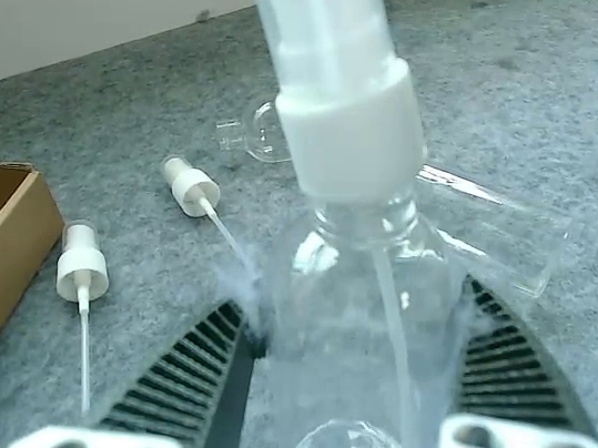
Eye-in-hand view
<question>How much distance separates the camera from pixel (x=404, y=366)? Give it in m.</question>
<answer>0.112 m</answer>
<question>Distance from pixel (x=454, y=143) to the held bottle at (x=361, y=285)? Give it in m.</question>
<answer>0.238 m</answer>
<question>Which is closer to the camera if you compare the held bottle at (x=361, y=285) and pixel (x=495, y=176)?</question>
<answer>the held bottle at (x=361, y=285)</answer>
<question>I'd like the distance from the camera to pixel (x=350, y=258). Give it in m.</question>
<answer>0.106 m</answer>
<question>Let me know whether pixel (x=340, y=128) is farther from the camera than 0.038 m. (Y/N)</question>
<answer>Y</answer>
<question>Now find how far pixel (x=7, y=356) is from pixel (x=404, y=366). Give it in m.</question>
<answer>0.193 m</answer>
